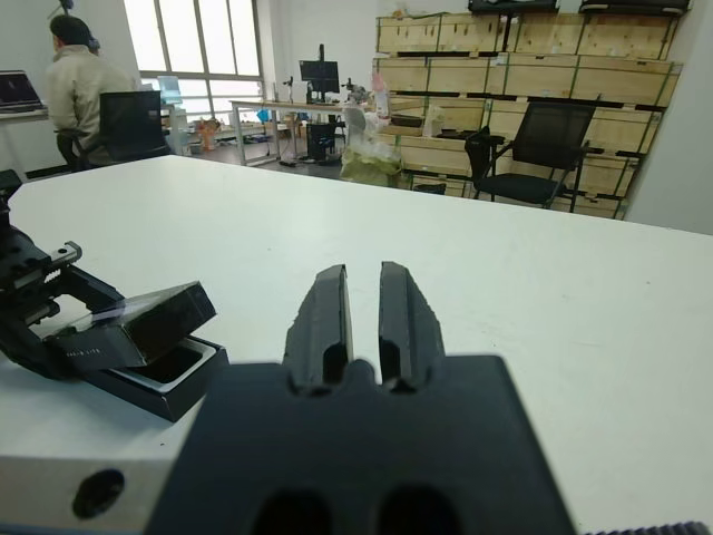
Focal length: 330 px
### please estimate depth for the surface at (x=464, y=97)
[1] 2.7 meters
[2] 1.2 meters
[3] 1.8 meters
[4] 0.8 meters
[1] 2.7 meters

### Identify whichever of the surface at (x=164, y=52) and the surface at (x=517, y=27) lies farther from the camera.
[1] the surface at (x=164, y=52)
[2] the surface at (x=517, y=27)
[1] the surface at (x=164, y=52)

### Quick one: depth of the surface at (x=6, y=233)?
0.2 meters.

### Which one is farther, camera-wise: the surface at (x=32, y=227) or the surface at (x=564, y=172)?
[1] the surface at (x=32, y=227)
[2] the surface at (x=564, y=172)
[2] the surface at (x=564, y=172)

